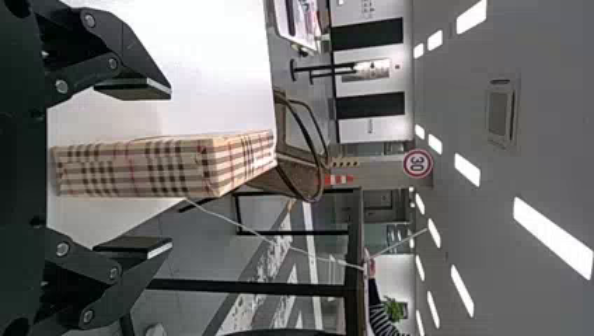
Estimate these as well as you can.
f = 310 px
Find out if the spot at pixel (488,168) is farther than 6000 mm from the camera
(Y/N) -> N
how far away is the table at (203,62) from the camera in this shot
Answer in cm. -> 39.0 cm
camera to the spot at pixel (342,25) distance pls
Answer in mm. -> 9181 mm
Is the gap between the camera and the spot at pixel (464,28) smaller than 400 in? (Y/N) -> Y
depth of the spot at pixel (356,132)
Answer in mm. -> 9710 mm
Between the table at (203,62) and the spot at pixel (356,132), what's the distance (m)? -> 9.554 m
